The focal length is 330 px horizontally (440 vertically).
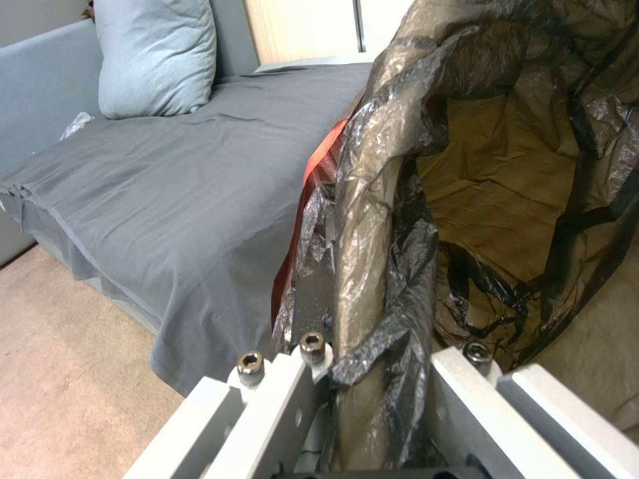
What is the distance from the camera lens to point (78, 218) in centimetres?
60.0

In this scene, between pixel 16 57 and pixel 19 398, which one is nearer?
pixel 19 398

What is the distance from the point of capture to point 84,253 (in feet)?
1.832

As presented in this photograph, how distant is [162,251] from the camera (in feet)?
1.505

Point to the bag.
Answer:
(393, 266)

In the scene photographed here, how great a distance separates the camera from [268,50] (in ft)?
3.647

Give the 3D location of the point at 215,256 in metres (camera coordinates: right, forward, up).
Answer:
(-0.147, 0.451, -0.013)

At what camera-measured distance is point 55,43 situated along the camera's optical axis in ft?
3.911

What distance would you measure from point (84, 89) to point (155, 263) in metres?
1.146

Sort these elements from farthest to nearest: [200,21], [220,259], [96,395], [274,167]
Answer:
[200,21]
[96,395]
[274,167]
[220,259]

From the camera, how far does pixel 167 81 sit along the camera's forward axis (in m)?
0.942

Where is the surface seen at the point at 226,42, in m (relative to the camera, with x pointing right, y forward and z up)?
(-0.302, 1.031, 0.486)

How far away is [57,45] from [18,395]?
38.84 inches

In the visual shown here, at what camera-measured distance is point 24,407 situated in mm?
700

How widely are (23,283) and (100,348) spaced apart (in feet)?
1.949

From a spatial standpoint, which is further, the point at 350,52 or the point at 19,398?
the point at 350,52

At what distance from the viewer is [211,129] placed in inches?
30.15

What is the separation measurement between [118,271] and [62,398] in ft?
1.232
